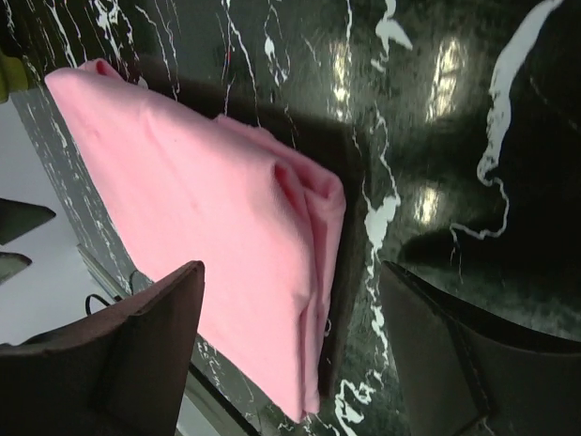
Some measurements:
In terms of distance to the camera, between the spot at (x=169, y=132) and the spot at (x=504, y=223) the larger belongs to the spot at (x=169, y=132).
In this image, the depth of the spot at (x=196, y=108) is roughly 212 millimeters.
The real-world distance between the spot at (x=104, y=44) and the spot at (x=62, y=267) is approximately 736 millimeters.
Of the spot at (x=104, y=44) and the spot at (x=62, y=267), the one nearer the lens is the spot at (x=104, y=44).
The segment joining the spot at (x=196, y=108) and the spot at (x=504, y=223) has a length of 169 millimeters.
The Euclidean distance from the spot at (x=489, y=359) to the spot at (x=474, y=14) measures 85 millimeters.
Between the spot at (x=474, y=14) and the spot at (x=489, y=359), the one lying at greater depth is the spot at (x=474, y=14).
